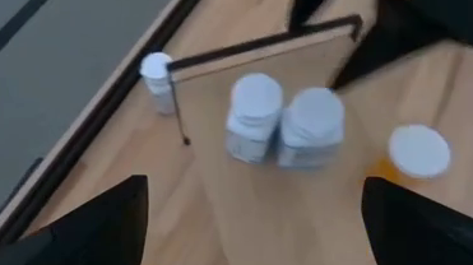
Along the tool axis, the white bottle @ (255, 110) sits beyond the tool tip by 19.9 cm.
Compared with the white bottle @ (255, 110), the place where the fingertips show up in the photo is lower.
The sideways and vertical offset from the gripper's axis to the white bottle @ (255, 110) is 1.1 cm to the right and 3.8 cm down.
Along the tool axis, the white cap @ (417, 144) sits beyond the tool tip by 19.1 cm.
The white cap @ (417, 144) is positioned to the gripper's right.
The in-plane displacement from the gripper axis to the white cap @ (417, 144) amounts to 13.4 cm to the right and 6.3 cm down.
